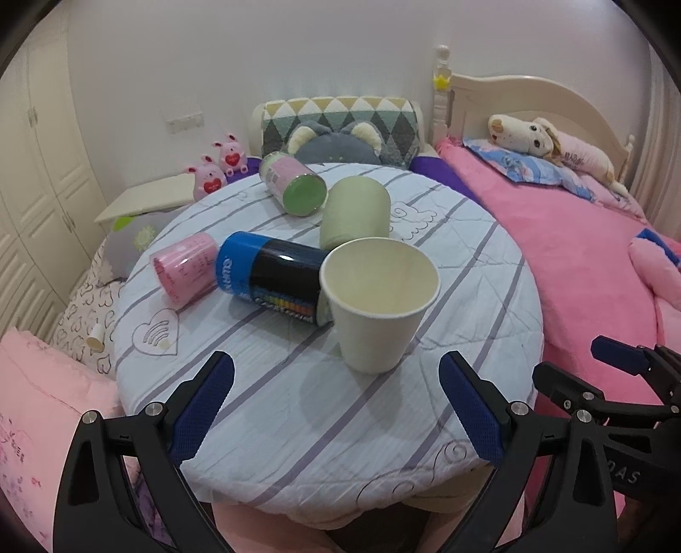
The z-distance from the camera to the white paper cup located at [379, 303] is 19 cm.
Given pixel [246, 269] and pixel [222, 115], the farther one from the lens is pixel [222, 115].
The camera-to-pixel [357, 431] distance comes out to 16 cm.
